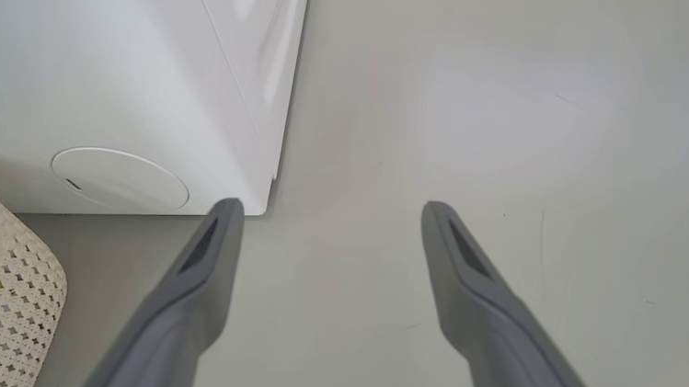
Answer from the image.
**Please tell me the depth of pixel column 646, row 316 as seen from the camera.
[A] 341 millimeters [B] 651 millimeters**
A

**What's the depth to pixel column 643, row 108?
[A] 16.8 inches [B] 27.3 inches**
A

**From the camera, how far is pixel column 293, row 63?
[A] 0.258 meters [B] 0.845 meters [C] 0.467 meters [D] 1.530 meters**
C

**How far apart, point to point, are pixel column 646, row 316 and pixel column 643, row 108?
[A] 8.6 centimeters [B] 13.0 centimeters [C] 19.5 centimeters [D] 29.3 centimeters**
C

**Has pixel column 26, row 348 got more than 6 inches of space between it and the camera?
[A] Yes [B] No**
A

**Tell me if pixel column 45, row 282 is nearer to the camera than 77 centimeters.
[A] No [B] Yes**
B

